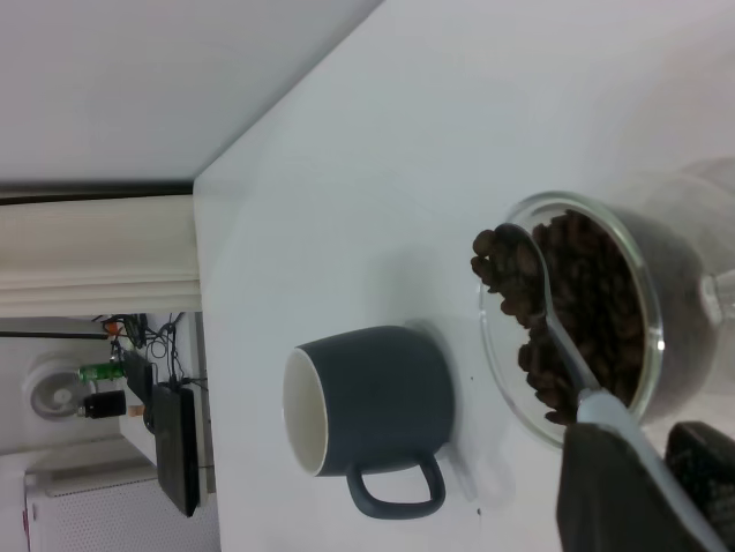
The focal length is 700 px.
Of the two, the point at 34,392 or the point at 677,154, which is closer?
the point at 677,154

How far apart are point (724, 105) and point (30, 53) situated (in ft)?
1.594

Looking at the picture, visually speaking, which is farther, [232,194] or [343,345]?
[232,194]

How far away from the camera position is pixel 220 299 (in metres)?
0.900

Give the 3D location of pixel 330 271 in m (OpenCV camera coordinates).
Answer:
(-0.031, -0.003, 0.582)

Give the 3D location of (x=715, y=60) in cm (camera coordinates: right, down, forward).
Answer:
(12.6, -7.8, 25.8)

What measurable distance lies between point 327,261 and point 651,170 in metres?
0.335

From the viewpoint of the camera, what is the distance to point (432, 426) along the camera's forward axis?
1.368 ft

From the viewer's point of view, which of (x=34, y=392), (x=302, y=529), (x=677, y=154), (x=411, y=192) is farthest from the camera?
(x=34, y=392)

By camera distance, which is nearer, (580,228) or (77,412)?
(580,228)

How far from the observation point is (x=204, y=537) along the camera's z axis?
2.828m

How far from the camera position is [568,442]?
121 mm

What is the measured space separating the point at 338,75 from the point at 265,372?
1.130ft

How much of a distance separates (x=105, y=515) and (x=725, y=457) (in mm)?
2936

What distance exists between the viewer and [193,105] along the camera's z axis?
2.195 feet

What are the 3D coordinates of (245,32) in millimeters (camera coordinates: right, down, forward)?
(-90, -178, 518)

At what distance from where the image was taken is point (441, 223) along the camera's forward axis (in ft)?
1.403

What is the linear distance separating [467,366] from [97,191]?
0.754 meters

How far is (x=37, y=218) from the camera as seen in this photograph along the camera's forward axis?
931 mm

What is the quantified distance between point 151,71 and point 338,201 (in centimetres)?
19.1

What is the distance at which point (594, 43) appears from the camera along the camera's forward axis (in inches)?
12.17

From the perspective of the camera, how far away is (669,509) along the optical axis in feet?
0.313

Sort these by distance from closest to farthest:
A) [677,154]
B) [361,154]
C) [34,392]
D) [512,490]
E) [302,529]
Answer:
[677,154], [512,490], [361,154], [302,529], [34,392]
